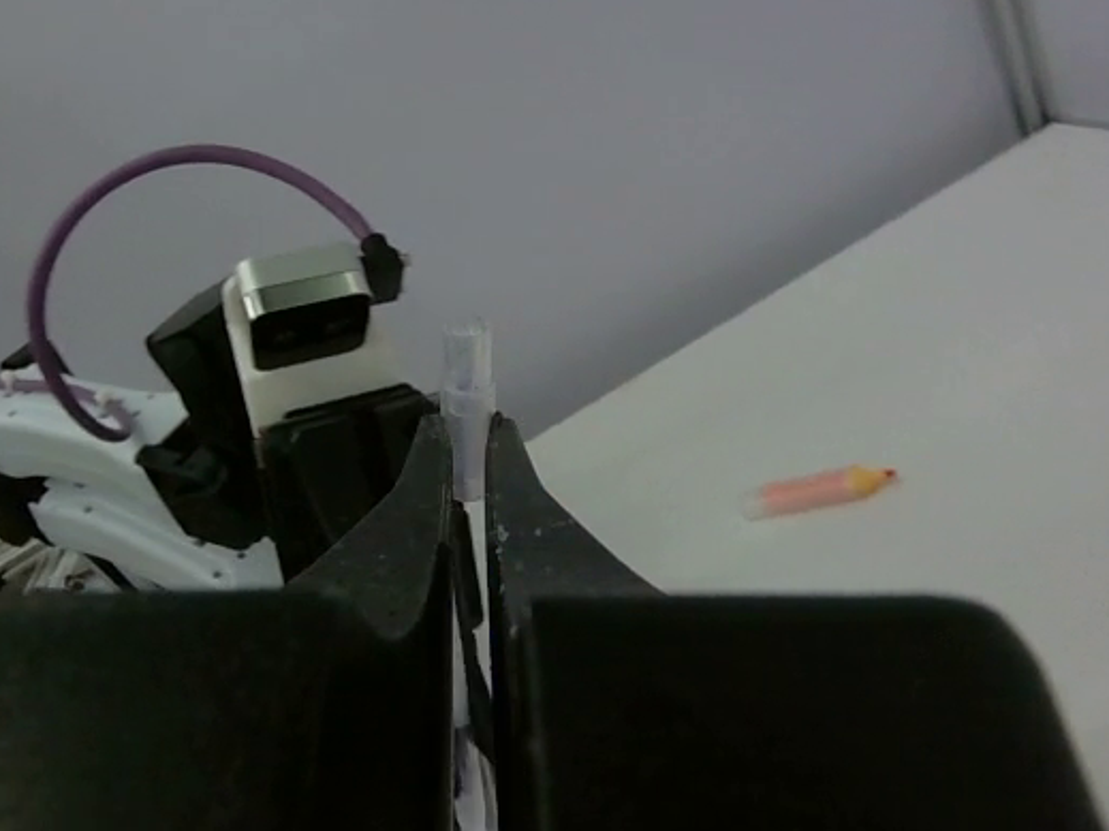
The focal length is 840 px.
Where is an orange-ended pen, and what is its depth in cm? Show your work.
Position in the image: (847, 483)
Edges: (747, 505), (896, 475)
Size in pixels = √((896 − 747)² + (505 − 475)²) = 152 px
Physical size ≈ 9.7 cm
Depth = focal length × physical size ÷ size in pixels = 840 × 9.7 ÷ 152 = 53.6 cm
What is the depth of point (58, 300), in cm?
74.3
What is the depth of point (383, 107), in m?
0.735
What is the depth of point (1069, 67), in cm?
77.8
